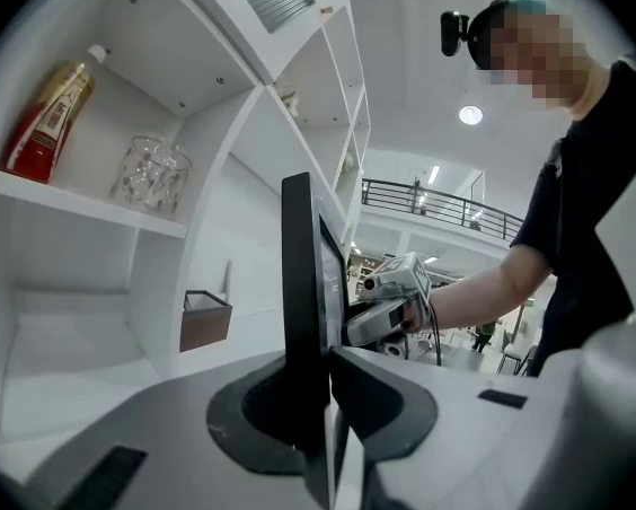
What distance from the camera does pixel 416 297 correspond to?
8.18 inches

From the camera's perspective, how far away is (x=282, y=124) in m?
0.286

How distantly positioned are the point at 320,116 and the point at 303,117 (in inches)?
2.90

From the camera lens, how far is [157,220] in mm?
136

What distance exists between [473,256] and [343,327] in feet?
17.413

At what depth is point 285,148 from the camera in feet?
1.203

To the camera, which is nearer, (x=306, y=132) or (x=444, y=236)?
(x=306, y=132)

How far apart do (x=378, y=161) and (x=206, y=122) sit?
5.209m

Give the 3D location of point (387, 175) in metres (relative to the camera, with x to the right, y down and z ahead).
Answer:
(2.023, -2.332, 4.550)

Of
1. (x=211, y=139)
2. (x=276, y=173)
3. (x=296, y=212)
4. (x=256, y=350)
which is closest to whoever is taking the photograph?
(x=296, y=212)

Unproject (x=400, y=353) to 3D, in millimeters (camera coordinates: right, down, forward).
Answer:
(116, 136, 203)

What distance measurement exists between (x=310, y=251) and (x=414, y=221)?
14.721 feet

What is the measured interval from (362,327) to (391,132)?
5.210 m

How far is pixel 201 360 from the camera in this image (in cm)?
27.3

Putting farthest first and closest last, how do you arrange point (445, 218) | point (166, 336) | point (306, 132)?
1. point (445, 218)
2. point (306, 132)
3. point (166, 336)

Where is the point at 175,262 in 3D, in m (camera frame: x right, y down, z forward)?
(-0.176, 0.008, 0.172)

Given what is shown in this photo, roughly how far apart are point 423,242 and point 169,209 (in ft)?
15.567

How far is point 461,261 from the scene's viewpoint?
385.8 centimetres

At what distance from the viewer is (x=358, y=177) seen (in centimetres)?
86.0

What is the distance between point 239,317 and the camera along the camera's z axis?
1.819 ft

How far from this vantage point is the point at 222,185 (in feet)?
1.446

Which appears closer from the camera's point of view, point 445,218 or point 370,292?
point 370,292

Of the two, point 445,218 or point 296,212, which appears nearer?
point 296,212
